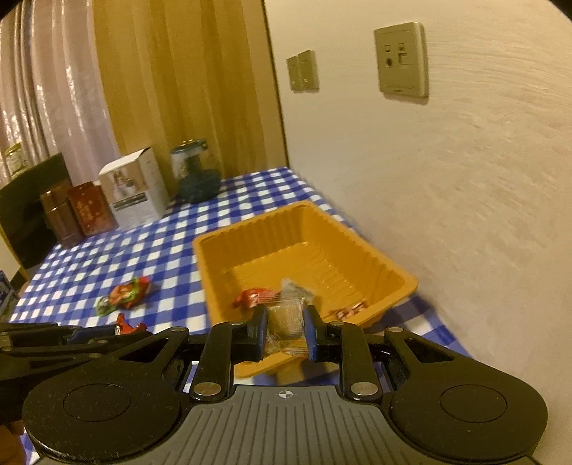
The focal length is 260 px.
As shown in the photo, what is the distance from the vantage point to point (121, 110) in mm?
594

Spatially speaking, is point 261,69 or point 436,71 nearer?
point 436,71

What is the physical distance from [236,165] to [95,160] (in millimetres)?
1184

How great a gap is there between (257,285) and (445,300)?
0.27 m

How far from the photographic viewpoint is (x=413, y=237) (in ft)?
1.05

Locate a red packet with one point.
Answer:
(252, 297)

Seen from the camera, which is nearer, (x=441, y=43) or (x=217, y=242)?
(x=441, y=43)

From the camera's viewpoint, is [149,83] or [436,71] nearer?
[436,71]

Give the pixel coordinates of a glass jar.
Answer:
(195, 175)

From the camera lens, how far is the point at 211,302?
0.962ft

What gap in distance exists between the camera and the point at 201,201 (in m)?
0.70

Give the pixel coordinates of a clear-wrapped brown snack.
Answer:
(286,318)

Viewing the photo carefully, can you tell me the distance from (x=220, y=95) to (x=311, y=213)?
1.635 feet

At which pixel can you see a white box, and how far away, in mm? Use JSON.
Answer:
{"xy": [134, 190], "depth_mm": 603}

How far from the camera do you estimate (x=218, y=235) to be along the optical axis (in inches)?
16.59

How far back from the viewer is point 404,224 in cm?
33.5

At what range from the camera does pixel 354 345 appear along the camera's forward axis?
0.08 meters

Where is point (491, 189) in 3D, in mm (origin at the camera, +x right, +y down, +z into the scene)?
(180, -50, 178)

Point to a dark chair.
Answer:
[25,222]

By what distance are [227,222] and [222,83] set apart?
0.42 metres

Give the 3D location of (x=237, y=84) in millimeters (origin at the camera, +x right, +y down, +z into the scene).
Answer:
(-134, -468, 663)

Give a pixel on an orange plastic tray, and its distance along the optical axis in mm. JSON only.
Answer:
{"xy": [404, 275], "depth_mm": 274}

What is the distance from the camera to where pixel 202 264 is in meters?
0.36
